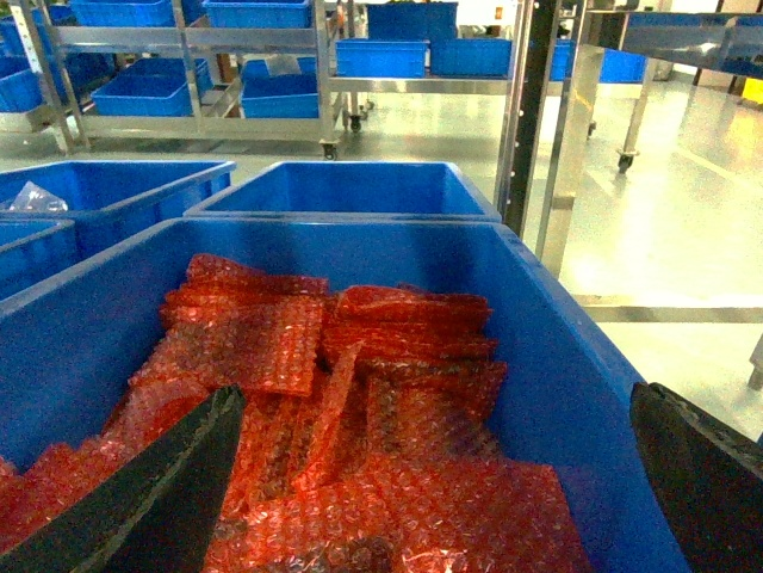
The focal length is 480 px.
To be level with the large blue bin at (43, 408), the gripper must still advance 14.0 cm.
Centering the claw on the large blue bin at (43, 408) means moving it 22.6 cm to the left and 13.8 cm down.
